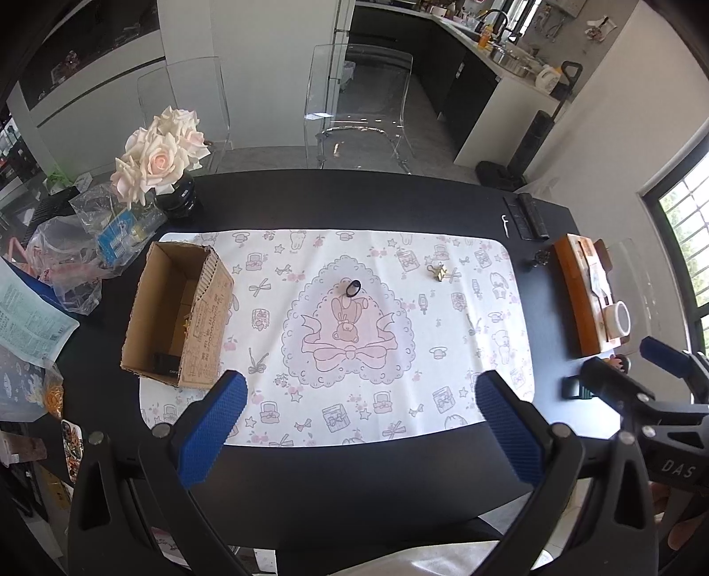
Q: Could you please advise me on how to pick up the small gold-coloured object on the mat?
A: Please grip it gently between the fingertips and lift it straight up, so that the mat isn't pulled along with it.
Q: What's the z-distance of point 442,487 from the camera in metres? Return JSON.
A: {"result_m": 0.383}
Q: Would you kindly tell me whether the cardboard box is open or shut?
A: The cardboard box is open at the top.
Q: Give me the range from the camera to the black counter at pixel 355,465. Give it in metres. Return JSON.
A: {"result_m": 0.380}
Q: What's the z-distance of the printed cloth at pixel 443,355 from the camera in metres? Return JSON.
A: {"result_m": 0.473}
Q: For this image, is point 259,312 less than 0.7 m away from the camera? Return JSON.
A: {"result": true}
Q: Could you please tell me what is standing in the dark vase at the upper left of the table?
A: It is a bunch of pale pink and cream roses.
